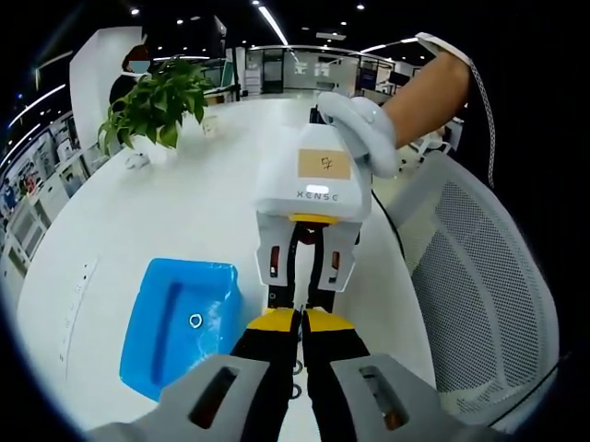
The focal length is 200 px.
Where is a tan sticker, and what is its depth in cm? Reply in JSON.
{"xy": [316, 163], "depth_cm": 9.1}
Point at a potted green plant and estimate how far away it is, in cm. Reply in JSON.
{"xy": [167, 96], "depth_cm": 32.1}
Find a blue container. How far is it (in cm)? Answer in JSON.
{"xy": [185, 319], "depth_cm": 18.8}
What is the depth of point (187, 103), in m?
0.410
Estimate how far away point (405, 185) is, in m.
0.323
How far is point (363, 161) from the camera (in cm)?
10.5
